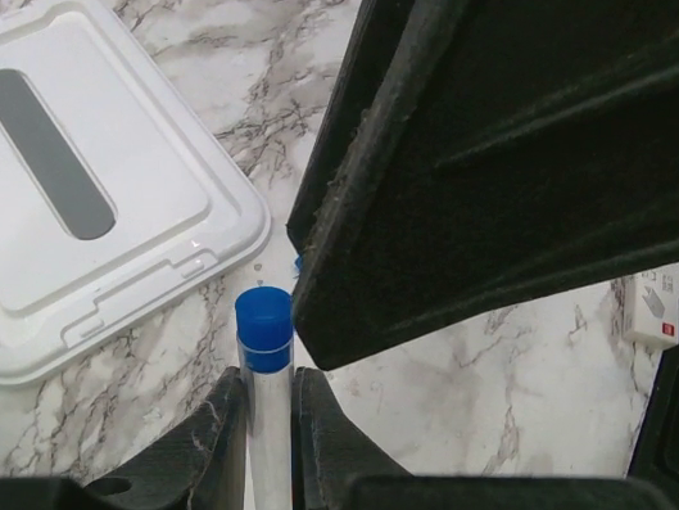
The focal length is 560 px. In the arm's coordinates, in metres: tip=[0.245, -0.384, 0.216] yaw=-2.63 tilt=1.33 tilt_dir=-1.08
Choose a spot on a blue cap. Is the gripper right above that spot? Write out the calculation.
Blue cap: at (265, 334)
Going straight down, the gripper lands at: (275, 381)
Error right in the picture: about -0.004 m
Error up in the picture: about -0.003 m
Picture right, in the arm's axes = (cos(yaw), sin(yaw)) = (cos(-2.63), sin(-2.63)) = (-0.872, -0.490)
Picture up, in the arm's axes = (-sin(yaw), cos(yaw)) = (0.490, -0.872)
Move = error right * picture right + error up * picture up = -0.004 * (-0.872, -0.490) + (-0.003) * (0.490, -0.872) = (0.002, 0.005) m
New position = tip + move = (0.245, -0.384) + (0.002, 0.005) = (0.247, -0.379) m
Length of the move = sqrt(0.002^2 + 0.005^2) = 0.005 m
Lined up (within 0.02 m)? 0.005 < 0.02, so yes
